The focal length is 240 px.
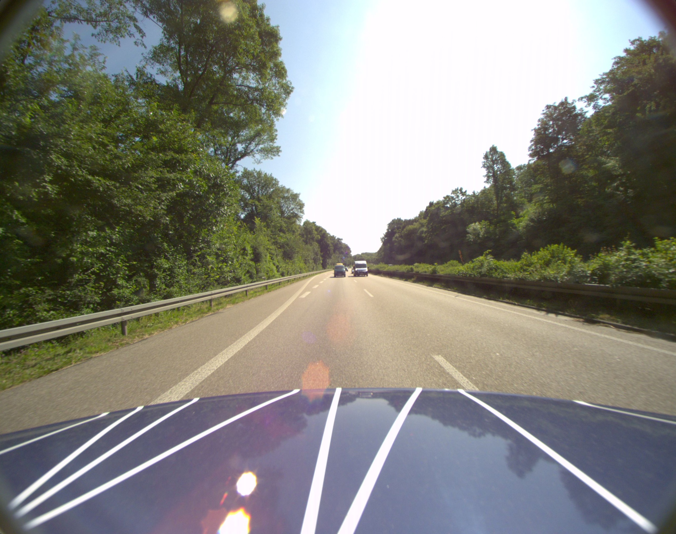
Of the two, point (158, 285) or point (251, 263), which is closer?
point (158, 285)

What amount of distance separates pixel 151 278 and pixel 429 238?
55.3 metres

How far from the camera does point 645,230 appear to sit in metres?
18.5

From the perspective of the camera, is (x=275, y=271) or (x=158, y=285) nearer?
(x=158, y=285)

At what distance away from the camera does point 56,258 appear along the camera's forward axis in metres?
5.83

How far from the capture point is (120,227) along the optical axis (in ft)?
25.7

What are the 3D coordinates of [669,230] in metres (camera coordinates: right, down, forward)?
(23.60, -2.78, 16.95)

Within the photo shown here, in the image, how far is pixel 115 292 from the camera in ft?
28.7

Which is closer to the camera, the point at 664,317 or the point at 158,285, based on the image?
the point at 664,317

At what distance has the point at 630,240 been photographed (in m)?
19.2

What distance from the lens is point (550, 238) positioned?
87.2ft

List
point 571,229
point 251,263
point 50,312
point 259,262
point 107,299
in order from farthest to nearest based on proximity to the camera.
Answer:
point 571,229 → point 259,262 → point 251,263 → point 107,299 → point 50,312

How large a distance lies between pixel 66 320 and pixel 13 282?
128cm

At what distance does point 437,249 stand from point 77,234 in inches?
2218

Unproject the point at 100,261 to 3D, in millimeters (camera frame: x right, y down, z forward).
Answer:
(-7201, -245, 7159)

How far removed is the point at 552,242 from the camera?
26.3 meters

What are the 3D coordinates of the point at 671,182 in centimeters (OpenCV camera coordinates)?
(2585, -676, 1848)

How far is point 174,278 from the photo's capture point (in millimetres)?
9847

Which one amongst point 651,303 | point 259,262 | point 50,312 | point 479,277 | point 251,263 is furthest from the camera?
point 259,262

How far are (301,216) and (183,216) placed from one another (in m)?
59.2

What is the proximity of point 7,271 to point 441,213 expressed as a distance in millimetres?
54724

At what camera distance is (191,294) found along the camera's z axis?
36.2 feet

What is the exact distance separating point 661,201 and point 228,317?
96.6ft
